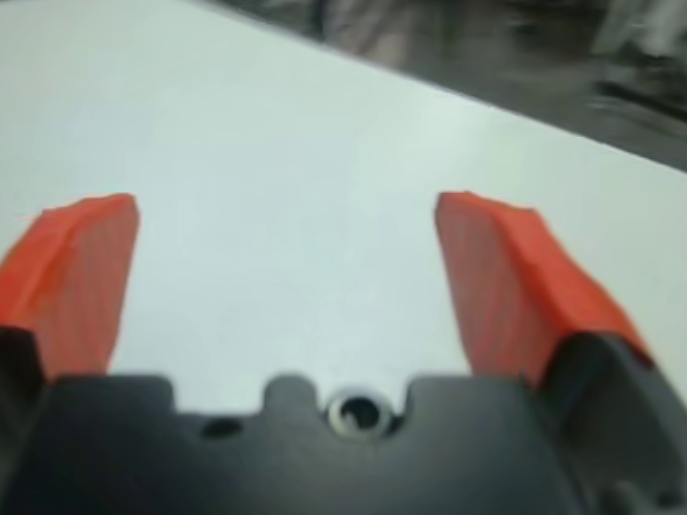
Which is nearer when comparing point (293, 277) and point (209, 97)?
point (293, 277)

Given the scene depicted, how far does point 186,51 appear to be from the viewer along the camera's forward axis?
0.65 metres

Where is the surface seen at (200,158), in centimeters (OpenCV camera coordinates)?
(-12.3, -8.5, 43.9)

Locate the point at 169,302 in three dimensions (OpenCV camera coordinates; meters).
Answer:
(-0.103, 0.026, 0.300)

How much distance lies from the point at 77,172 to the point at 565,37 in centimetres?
372.6

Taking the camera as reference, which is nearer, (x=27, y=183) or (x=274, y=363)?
(x=274, y=363)

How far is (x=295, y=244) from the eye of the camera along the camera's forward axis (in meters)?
0.36

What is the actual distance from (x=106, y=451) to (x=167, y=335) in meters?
0.24

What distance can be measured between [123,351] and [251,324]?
71 mm

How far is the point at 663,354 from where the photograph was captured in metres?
0.34

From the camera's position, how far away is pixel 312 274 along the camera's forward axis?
13.48 inches

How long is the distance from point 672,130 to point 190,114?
2560 millimetres

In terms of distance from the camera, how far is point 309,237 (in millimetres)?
374

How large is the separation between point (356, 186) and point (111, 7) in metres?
0.59

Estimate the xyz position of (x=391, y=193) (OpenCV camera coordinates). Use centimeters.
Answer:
(3.9, -5.3, 44.2)

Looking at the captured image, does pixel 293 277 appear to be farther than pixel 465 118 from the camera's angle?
No

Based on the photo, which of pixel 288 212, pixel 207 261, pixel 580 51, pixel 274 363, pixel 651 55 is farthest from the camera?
pixel 580 51

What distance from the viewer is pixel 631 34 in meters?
2.77

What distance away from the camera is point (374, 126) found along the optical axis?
21.47 inches

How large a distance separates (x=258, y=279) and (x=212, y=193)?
106 mm

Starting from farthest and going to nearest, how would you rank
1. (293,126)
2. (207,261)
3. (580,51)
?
(580,51)
(293,126)
(207,261)

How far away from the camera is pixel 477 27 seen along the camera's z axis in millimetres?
3394

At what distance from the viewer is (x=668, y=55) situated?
273.2cm
